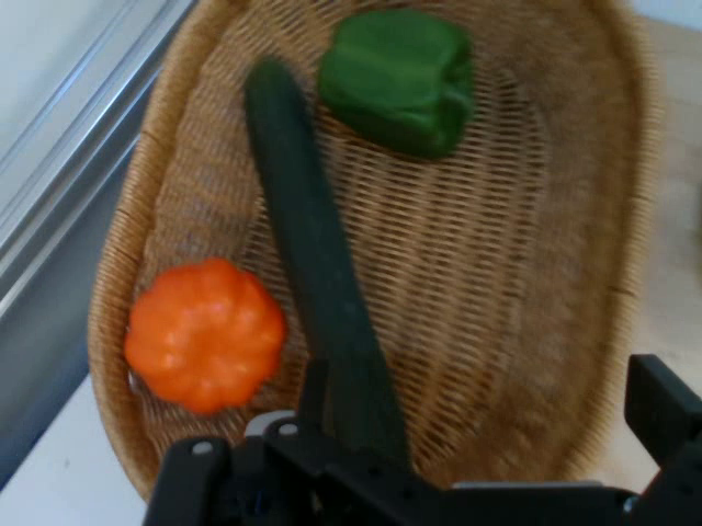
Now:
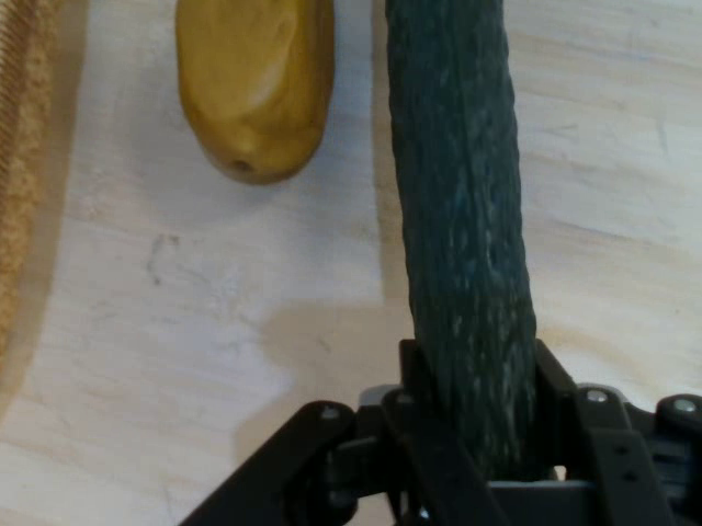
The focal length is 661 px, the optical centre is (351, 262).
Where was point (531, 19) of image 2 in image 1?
out of view
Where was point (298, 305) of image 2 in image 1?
out of view
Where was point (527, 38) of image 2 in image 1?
out of view
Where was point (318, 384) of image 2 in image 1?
out of view
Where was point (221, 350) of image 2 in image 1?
out of view
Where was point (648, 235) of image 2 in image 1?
out of view
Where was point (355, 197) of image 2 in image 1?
out of view
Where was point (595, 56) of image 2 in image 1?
out of view
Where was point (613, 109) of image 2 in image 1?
out of view
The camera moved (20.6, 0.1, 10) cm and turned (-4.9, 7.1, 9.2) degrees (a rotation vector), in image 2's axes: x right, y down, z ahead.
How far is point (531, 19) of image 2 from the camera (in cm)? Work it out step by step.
In image 1: out of view, so can't triangulate
Depth by eye ≈ 27.8 cm
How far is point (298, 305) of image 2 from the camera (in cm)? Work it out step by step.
In image 1: out of view, so can't triangulate
Depth by eye ≈ 27.5 cm
